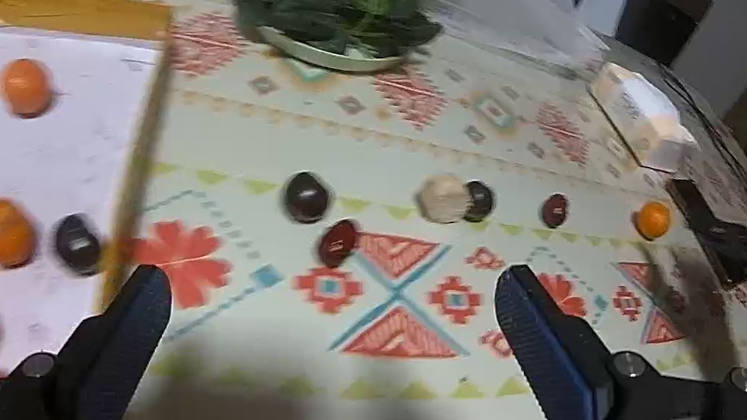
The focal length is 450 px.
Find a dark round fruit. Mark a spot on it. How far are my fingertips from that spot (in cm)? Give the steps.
Where the fingertips would meet: at (333, 262), depth ≈ 13.1 cm
Dark round fruit: at (303, 198), depth ≈ 25.6 cm
Forward = object depth - fingertip depth = 25.6 - 13.1 = 12.5 cm
Right of the fingertips ≈ -1.7 cm
Down from the fingertips ≈ -0.4 cm
Distance = √(forward² + right² + down²) = √(12.5² + (-1.7)² + (-0.4)²) = 12.6 cm
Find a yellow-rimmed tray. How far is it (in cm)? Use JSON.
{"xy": [82, 155], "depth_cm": 24.5}
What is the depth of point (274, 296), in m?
0.227
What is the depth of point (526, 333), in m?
0.091
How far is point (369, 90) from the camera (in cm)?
38.6
